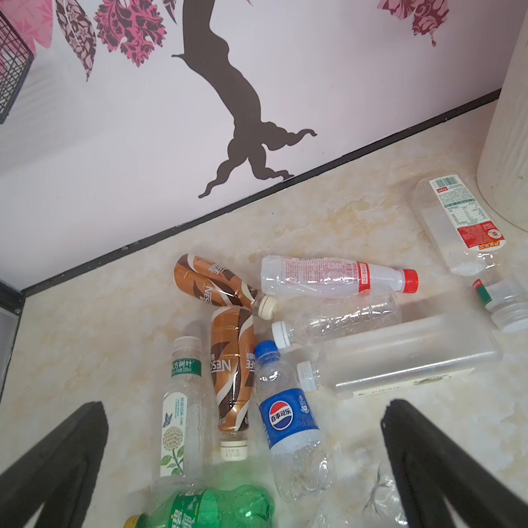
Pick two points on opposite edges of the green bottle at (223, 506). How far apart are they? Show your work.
True size ~ 12.3 cm
Edges: (158, 506), (274, 506)
Size in pixels = 274 - 158 = 116 px
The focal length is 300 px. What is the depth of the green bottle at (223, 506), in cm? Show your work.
Depth = focal length * true size / size in pixels = 300 * 12.3 / 116 = 31.8 cm
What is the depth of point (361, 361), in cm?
34.3
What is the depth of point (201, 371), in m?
0.40
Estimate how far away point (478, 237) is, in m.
0.36
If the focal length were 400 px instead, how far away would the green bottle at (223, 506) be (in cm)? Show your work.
Depth = focal length * true size / size in pixels = 400 * 12.3 / 116 = 42.4 cm
